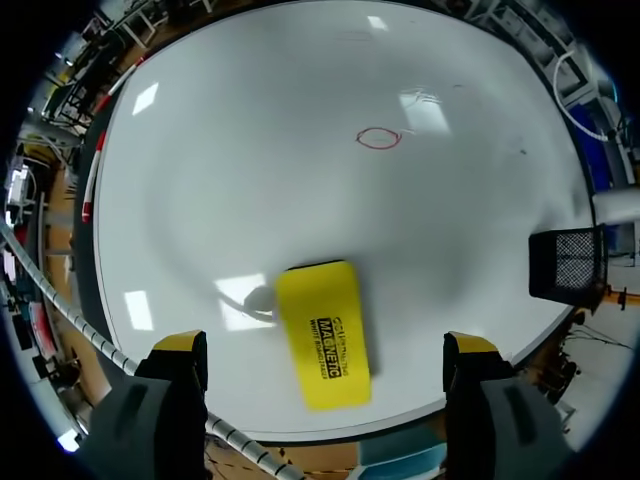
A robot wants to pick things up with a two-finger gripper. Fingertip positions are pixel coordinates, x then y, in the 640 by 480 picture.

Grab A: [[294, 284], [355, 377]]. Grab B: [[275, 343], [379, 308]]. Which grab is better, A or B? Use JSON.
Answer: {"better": "B", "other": "too_narrow"}

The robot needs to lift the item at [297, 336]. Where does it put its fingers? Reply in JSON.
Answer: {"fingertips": [[280, 343], [375, 327]]}

